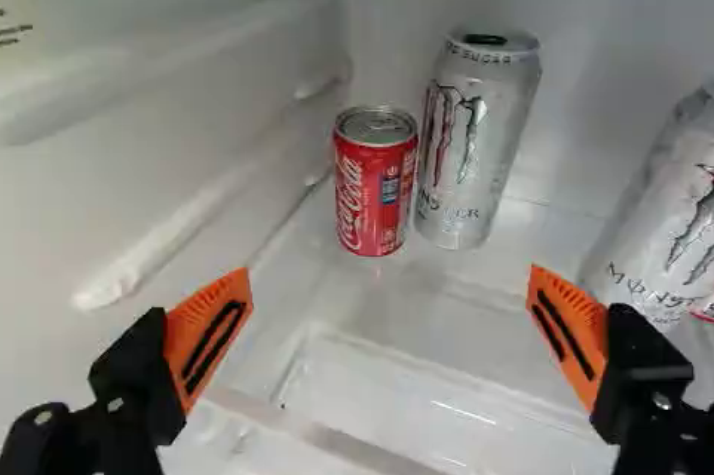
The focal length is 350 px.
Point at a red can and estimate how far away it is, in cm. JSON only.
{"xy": [374, 184], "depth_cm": 22.2}
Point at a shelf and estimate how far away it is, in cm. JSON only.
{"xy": [386, 376], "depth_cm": 36.8}
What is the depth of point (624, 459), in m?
0.09
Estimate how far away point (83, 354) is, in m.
0.15
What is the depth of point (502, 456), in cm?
32.9
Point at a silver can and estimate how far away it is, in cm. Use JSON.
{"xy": [480, 141], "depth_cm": 21.8}
